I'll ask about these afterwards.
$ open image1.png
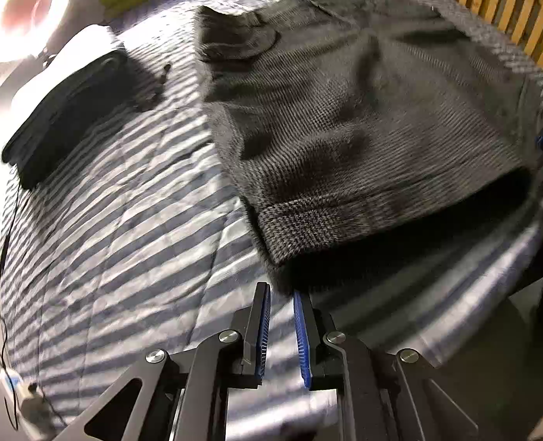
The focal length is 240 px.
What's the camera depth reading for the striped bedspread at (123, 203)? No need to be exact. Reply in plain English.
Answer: The z-distance from the camera to the striped bedspread at (123, 203) is 8 in.
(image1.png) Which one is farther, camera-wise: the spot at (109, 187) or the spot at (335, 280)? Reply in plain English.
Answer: For the spot at (109, 187) versus the spot at (335, 280), the deeper object is the spot at (109, 187).
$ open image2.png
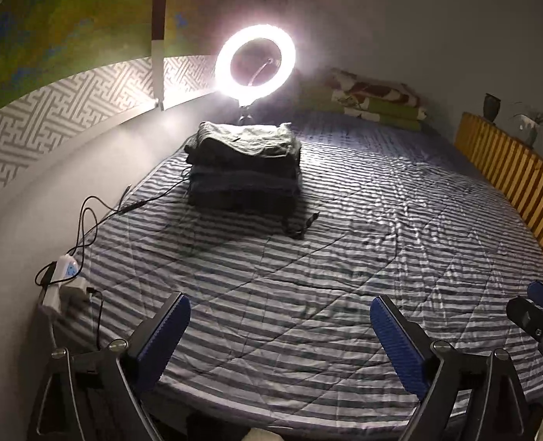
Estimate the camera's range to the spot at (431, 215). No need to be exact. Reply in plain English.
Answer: From the viewpoint of this photo, the spot at (431, 215) is 24 in away.
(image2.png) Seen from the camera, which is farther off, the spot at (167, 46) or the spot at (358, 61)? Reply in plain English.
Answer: For the spot at (167, 46) versus the spot at (358, 61), the deeper object is the spot at (358, 61).
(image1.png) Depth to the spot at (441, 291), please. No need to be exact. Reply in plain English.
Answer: The spot at (441, 291) appears at a camera distance of 5 in.
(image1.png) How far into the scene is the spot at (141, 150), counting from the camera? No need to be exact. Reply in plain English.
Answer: Measured from the camera, the spot at (141, 150) is 9 in away.
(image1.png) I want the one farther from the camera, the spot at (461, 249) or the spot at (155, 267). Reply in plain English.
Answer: As for the spot at (461, 249) and the spot at (155, 267), the farther away is the spot at (155, 267).
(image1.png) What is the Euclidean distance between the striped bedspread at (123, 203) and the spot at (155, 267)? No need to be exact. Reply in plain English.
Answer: The 3D distance between the striped bedspread at (123, 203) and the spot at (155, 267) comes to 3 in.
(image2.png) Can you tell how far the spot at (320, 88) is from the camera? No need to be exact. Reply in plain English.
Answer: The z-distance from the camera to the spot at (320, 88) is 61 in.
